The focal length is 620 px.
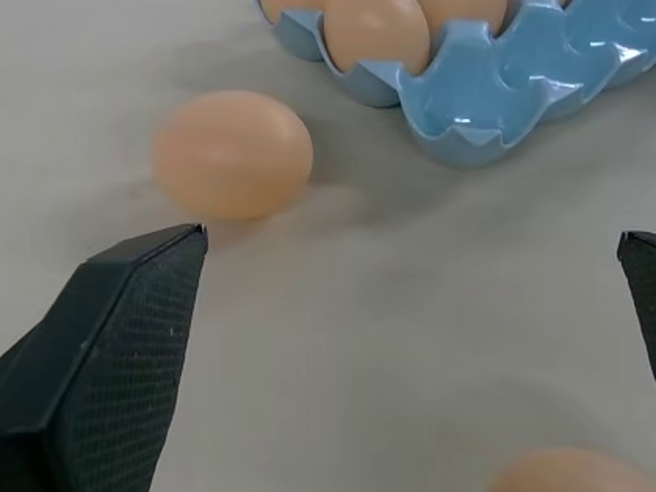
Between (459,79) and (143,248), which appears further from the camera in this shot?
(459,79)

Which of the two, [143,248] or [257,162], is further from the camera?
[257,162]

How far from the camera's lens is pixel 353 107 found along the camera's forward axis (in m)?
0.254

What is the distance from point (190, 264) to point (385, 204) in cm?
12.2

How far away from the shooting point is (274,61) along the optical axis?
27.9 centimetres

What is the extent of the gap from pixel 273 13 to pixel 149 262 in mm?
201

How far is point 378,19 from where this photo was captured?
222mm

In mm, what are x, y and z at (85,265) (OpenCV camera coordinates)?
(-31, 2, 80)

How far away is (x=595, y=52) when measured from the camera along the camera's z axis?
0.251 meters

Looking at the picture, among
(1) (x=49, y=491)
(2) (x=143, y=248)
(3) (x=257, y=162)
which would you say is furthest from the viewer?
(3) (x=257, y=162)

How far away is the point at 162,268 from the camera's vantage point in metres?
0.086

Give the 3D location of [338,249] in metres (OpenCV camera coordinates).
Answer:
(0.004, 0.001, 0.194)

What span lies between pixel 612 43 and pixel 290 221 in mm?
167

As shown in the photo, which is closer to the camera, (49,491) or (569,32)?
(49,491)

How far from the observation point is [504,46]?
234mm

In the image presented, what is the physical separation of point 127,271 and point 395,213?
13.9 centimetres

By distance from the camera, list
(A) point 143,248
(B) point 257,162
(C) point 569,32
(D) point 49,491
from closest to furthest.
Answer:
(D) point 49,491, (A) point 143,248, (B) point 257,162, (C) point 569,32

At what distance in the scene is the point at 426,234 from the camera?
7.91 inches

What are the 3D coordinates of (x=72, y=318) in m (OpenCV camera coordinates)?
(-0.028, 0.008, 0.070)

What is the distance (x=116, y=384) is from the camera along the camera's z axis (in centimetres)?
7.1

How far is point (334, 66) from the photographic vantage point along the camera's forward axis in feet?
0.789

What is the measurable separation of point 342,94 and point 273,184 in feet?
0.303
